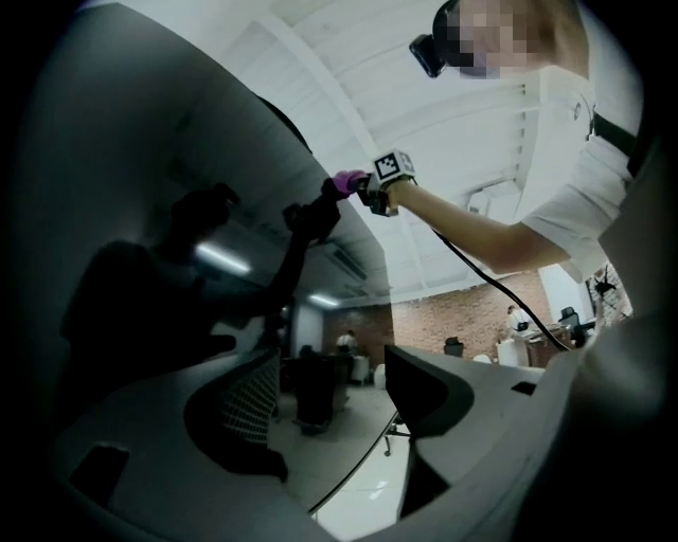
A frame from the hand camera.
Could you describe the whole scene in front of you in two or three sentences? A person with a camera strapped to their head reaches out with a hand-held device toward a large, shiny black panel that reflects them and the room. Behind them is a bright room with a white beamed ceiling, a brick wall, desks and chairs. Someone else in white is visible in the background.
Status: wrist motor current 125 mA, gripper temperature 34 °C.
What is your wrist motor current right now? 125 mA
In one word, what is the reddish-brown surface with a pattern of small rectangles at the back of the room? Wall
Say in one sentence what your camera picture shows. A person in a white top holds a device with a black-and-white marker cube and a purple tip up to a large, glossy dark panel in an office-like room.
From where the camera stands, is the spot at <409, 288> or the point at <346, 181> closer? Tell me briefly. The point at <346, 181> is nearer the lens.
